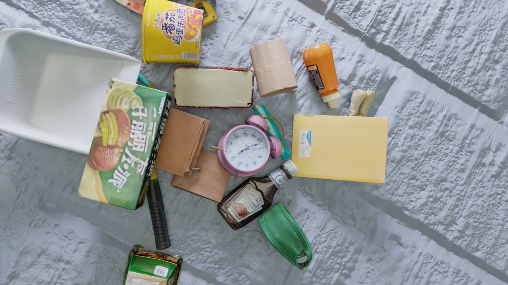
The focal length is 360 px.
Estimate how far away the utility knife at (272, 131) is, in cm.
83.2
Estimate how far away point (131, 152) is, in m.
0.685
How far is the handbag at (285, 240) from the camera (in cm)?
77.5
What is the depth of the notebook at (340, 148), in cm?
80.9
